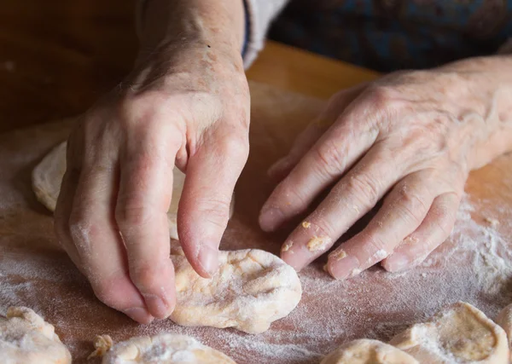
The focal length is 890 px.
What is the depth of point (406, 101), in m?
0.38
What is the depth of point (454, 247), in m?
0.36
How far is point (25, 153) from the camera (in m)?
0.41
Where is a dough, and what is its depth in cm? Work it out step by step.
Position in the image: (56, 172)
Endpoints: (32, 174), (232, 211)
Span in pixels = √((232 − 32)² + (211 − 174)²) = 203 px
True span ≈ 8.7 cm
Depth = focal length × true span ÷ span in pixels = 890 × 8.7 ÷ 203 = 38.1 cm
